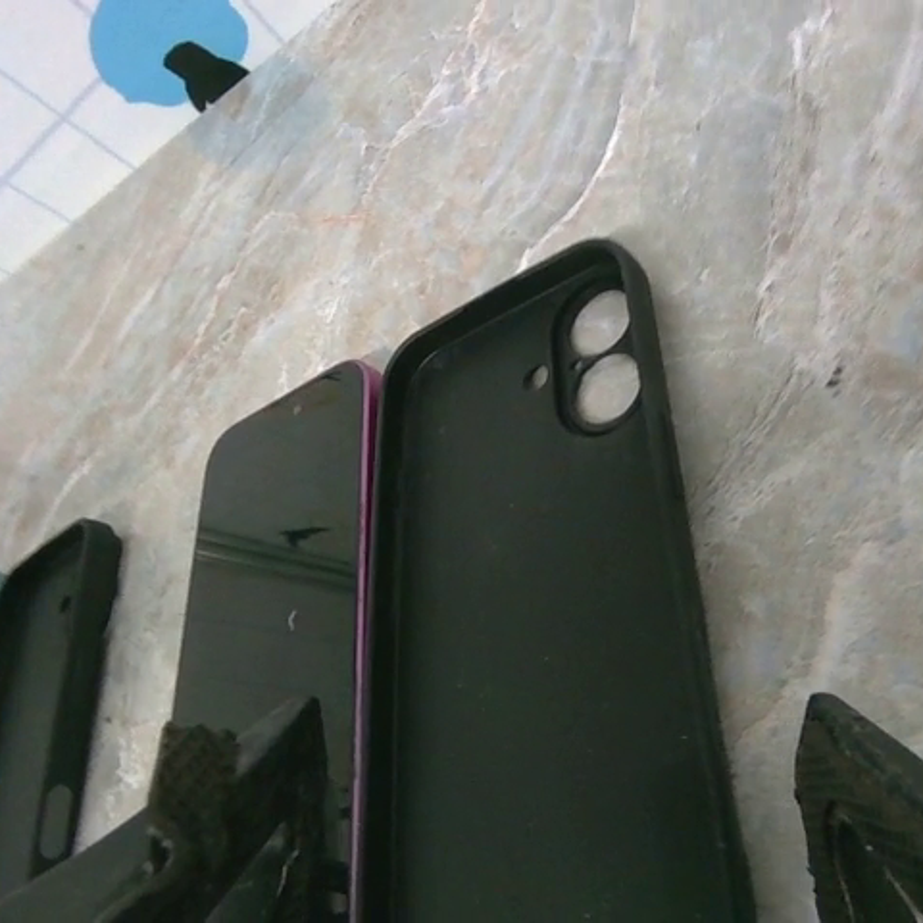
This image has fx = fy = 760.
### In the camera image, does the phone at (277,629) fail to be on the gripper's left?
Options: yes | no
no

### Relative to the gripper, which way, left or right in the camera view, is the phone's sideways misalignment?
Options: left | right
left

